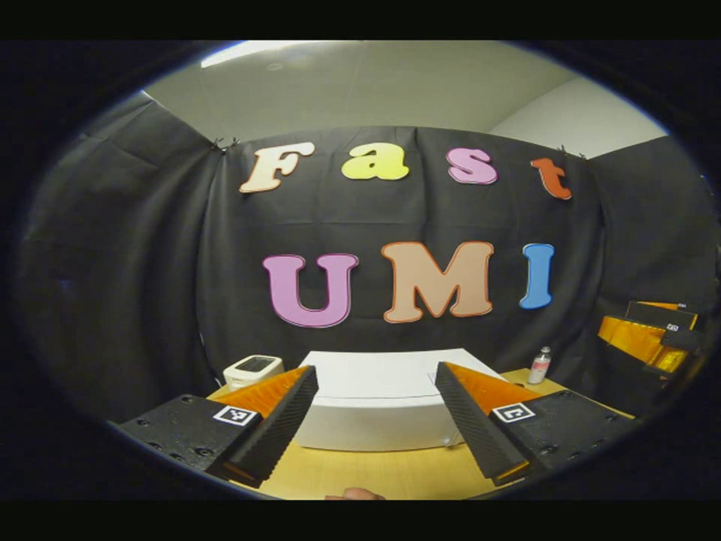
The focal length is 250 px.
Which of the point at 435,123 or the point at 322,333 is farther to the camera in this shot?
the point at 435,123

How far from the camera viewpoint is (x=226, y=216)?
0.705 m

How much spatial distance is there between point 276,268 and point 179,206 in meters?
0.467

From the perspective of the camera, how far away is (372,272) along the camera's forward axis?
0.687m

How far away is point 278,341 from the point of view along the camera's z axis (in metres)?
0.699

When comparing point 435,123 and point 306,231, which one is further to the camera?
point 435,123

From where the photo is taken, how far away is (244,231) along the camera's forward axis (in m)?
0.703

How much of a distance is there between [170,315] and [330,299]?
1.884 ft

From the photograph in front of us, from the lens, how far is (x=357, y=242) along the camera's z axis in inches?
27.16

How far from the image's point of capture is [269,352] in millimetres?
700

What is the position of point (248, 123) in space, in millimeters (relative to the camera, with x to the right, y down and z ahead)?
(-843, -1235, 1311)

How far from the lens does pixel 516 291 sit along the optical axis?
64.1 centimetres

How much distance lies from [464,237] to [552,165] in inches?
23.16

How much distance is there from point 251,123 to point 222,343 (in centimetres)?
166.2

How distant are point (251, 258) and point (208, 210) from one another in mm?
281

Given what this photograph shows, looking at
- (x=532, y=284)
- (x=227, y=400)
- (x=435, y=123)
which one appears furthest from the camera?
(x=435, y=123)

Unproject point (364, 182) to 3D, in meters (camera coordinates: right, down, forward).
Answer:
(0.010, -0.307, 0.689)

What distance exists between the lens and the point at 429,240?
0.675m

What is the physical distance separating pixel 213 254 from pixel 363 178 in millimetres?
569

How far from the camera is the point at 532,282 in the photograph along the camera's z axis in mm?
612

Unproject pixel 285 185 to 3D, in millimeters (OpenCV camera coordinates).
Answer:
(-244, -310, 698)

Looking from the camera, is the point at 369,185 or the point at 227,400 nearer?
the point at 227,400

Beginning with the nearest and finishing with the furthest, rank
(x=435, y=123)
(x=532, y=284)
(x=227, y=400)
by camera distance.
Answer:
(x=227, y=400) → (x=532, y=284) → (x=435, y=123)
